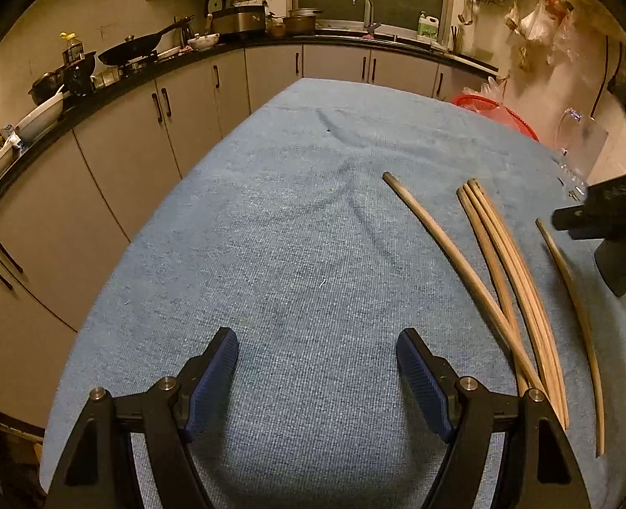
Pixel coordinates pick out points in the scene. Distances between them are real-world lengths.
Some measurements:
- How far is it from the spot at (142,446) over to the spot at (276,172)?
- About 21.3 cm, straight-line.
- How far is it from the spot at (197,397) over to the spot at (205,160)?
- About 22.1 cm, straight-line.
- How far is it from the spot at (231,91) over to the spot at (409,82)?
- About 97.5 cm, straight-line.
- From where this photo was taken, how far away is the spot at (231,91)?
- Maybe 118.2 cm.
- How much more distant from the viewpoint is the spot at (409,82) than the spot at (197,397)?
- Roughly 103.9 cm.
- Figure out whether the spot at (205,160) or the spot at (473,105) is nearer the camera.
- The spot at (205,160), by the look of it.
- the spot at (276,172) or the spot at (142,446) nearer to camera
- The spot at (142,446) is closer to the camera.
